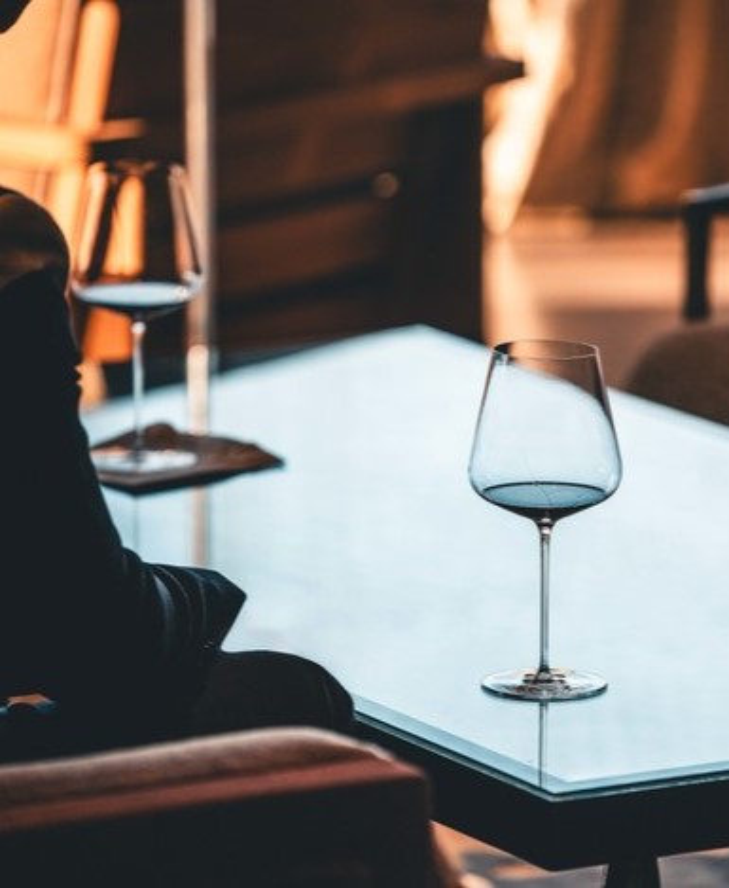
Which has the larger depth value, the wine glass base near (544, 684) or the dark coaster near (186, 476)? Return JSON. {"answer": "dark coaster"}
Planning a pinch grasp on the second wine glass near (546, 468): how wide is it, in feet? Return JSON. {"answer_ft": 0.3}
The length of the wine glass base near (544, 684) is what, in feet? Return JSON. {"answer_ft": 0.3}
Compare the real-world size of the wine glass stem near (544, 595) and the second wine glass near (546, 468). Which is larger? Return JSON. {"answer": "second wine glass"}
